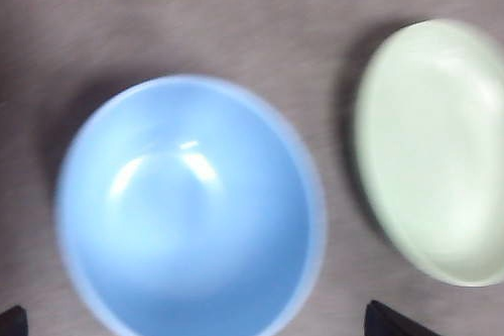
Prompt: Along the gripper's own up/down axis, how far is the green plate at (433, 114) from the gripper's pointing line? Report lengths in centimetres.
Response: 1.3 centimetres up.

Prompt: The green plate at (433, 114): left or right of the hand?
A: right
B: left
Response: A

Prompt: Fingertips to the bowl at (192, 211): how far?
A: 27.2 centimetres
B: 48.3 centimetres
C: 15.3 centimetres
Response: C

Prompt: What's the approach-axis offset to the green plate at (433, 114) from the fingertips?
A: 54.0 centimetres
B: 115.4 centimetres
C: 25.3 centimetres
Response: C

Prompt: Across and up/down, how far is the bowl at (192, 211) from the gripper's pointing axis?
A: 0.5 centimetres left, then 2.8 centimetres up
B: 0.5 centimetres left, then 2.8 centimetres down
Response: B

